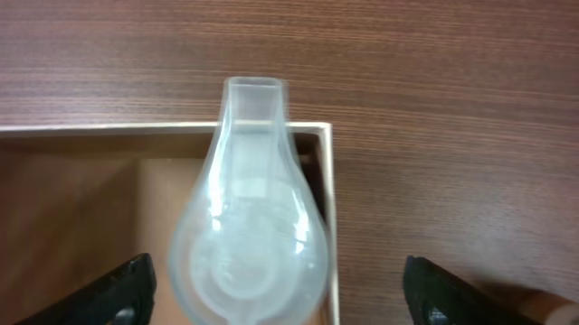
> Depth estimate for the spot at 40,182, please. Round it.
22 centimeters
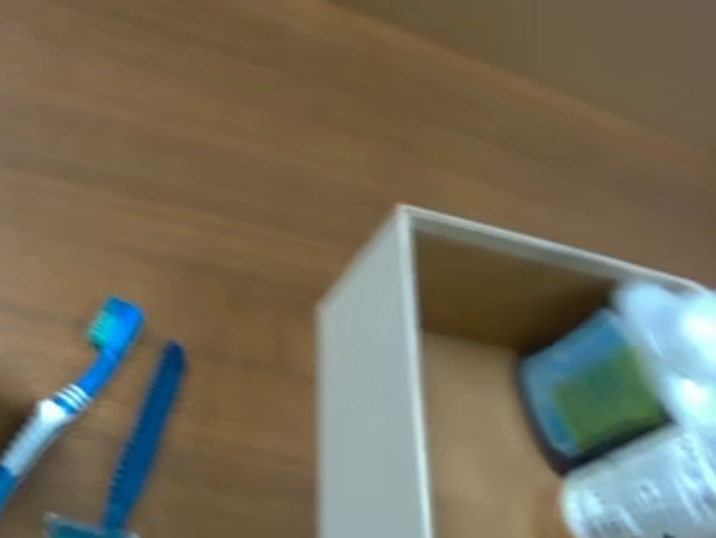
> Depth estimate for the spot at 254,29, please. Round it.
52 centimeters
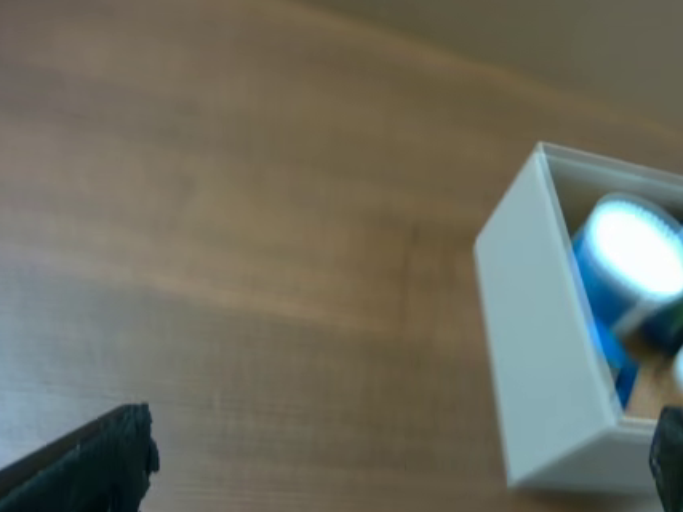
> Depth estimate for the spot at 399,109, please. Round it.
49 centimeters
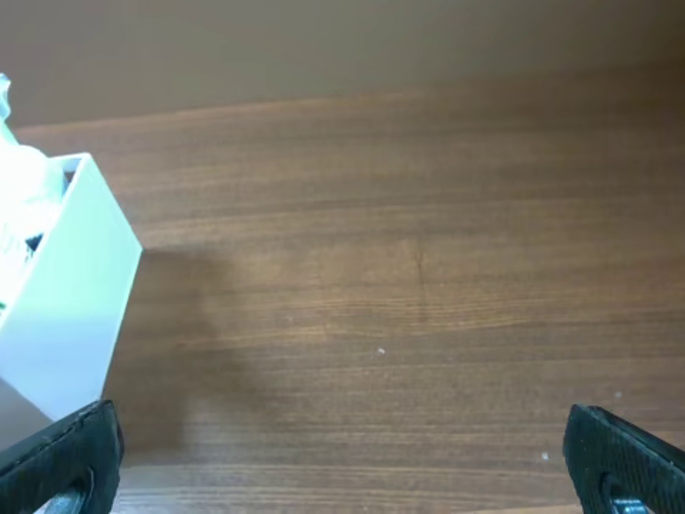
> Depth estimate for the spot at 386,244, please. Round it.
40 centimeters
